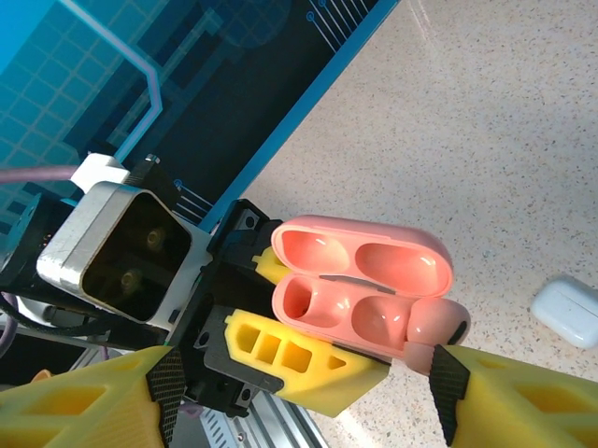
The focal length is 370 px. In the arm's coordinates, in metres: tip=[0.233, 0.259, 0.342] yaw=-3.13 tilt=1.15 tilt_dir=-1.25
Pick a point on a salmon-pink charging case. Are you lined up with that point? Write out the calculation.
Salmon-pink charging case: at (360, 280)
Going straight down, the gripper lands at: (519, 442)
Error right in the picture ≈ 0.007 m (as if seen from straight overhead; perspective puts the point's pixel left of the landing spot)
Error up in the picture ≈ 0.029 m
Picture right, in the arm's axes = (cos(yaw), sin(yaw)) = (cos(-3.13), sin(-3.13)) = (-1.000, -0.012)
Picture up, in the arm's axes = (-sin(yaw), cos(yaw)) = (0.012, -1.000)
Move = error right · picture right + error up · picture up = 0.007 · (-1.000, -0.012) + 0.029 · (0.012, -1.000) = (-0.007, -0.029) m
New position = tip + move = (0.233, 0.259) + (-0.007, -0.029) = (0.226, 0.230) m
Length of the move = √((-0.007)² + (-0.029)²) = 0.030 m
Lined up (within 0.02 m)? 0.030 ≥ 0.02, so no
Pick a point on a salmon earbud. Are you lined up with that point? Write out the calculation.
Salmon earbud: at (437, 327)
Going straight down, the gripper lands at: (519, 442)
Error right in the picture ≈ 0.026 m (as if seen from straight overhead; perspective puts the point's pixel left of the landing spot)
Error up in the picture ≈ 0.012 m
Picture right, in the arm's axes = (cos(yaw), sin(yaw)) = (cos(-3.13), sin(-3.13)) = (-1.000, -0.012)
Picture up, in the arm's axes = (-sin(yaw), cos(yaw)) = (0.012, -1.000)
Move = error right · picture right + error up · picture up = 0.026 · (-1.000, -0.012) + 0.012 · (0.012, -1.000) = (-0.026, -0.012) m
New position = tip + move = (0.233, 0.259) + (-0.026, -0.012) = (0.207, 0.247) m
Length of the move = √((-0.026)² + (-0.012)²) = 0.029 m
Lined up (within 0.02 m)? 0.029 ≥ 0.02, so no
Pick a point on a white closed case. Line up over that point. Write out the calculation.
White closed case: at (567, 311)
Going straight down, the gripper lands at: (519, 442)
Error right in the picture ≈ 0.071 m
Error up in the picture ≈ 0.096 m
Picture right, in the arm's axes = (cos(yaw), sin(yaw)) = (cos(-3.13), sin(-3.13)) = (-1.000, -0.012)
Picture up, in the arm's axes = (-sin(yaw), cos(yaw)) = (0.012, -1.000)
Move = error right · picture right + error up · picture up = 0.071 · (-1.000, -0.012) + 0.096 · (0.012, -1.000) = (-0.070, -0.097) m
New position = tip + move = (0.233, 0.259) + (-0.070, -0.097) = (0.163, 0.162) m
Length of the move = √((-0.070)² + (-0.097)²) = 0.120 m
Already lined up (within 0.02 m)? 0.120 ≥ 0.02, so no
